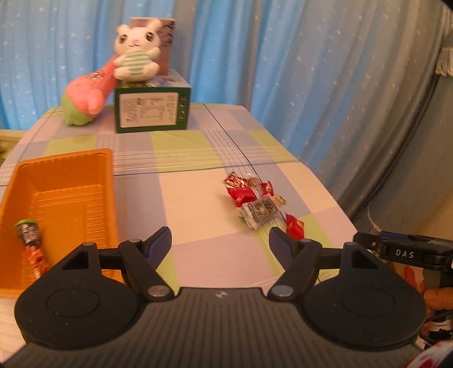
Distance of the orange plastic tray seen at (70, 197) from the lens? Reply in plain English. From where the picture was taken, the orange plastic tray seen at (70, 197) is about 32.3cm away.
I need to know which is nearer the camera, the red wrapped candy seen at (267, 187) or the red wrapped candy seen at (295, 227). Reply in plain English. Measured from the camera, the closer of the red wrapped candy seen at (267, 187) and the red wrapped candy seen at (295, 227) is the red wrapped candy seen at (295, 227).
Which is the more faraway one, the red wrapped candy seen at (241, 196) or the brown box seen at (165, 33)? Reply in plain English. Looking at the red wrapped candy seen at (241, 196) and the brown box seen at (165, 33), the one further back is the brown box.
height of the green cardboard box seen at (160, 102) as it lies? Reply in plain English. In this pose, the height of the green cardboard box seen at (160, 102) is 12.6cm.
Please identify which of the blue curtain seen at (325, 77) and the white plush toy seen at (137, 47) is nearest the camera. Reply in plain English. Of the blue curtain seen at (325, 77) and the white plush toy seen at (137, 47), the shallower in depth is the white plush toy.
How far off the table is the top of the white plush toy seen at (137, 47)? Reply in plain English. The top of the white plush toy seen at (137, 47) is 26.8cm above the table.
